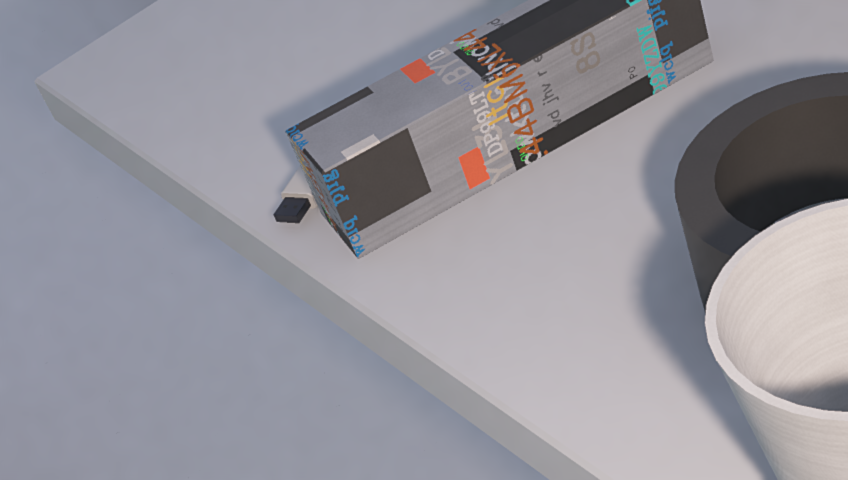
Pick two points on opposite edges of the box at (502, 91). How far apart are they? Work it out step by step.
True size ~ 6.0 cm
Endpoints: (469, 32), (539, 157)
Size in the image = sqrt((539 - 469)**2 + (157 - 32)**2) = 143 px
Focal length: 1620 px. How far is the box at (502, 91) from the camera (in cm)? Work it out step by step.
Depth = focal length * true size / size in the image = 1620 * 6.0 / 143 = 68.0 cm
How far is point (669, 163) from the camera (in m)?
0.652
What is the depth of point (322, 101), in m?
0.763
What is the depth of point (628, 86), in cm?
68.1
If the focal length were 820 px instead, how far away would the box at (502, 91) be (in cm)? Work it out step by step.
Depth = focal length * true size / size in the image = 820 * 6.0 / 143 = 34.4 cm
